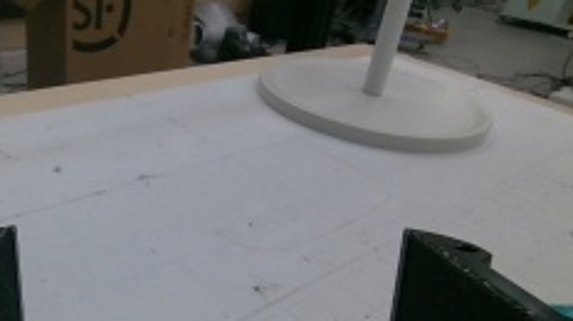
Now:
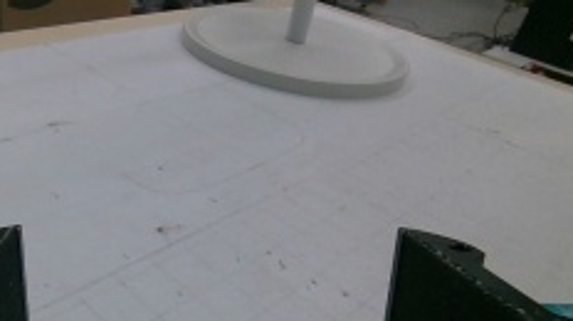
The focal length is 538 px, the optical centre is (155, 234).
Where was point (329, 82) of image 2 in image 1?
[412, 137]
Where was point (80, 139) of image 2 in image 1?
[170, 193]
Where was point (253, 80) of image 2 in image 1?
[332, 133]
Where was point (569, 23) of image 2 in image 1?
out of view
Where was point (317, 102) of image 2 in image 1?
[399, 156]
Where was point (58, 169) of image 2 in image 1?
[152, 223]
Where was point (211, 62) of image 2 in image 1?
[289, 115]
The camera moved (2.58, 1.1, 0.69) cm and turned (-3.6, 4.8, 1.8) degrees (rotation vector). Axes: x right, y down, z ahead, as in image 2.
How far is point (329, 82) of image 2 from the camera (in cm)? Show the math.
In image 1: (412, 137)
Lens distortion: small
Without the rotation = (412, 137) rotated by (3.6, -4.8, -1.8) degrees = (358, 99)
Disparity in x = 358 - 329 = 29 px
Pixels from centre = 358 - 155 = 203 px
Depth = (focal length * move right - pixels from centre * move ahead) / disparity = (538 * 2.58 - 203 * 0.69) / 29 = (1388.04 - 140.07) / 29 = 1247.97 / 29 = 43.0 cm
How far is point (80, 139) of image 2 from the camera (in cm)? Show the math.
In image 1: (170, 193)
Lens distortion: small
Without the rotation = (170, 193) rotated by (3.6, -4.8, -1.8) degrees = (123, 159)
Disparity in x = 123 - 80 = 43 px
Pixels from centre = 123 - 155 = -32 px
Depth = (focal length * move right - pixels from centre * move ahead) / disparity = (538 * 2.58 - (-32) * 0.69) / 43 = (1388.04 - (-22.08)) / 43 = 1410.12 / 43 = 32.8 cm
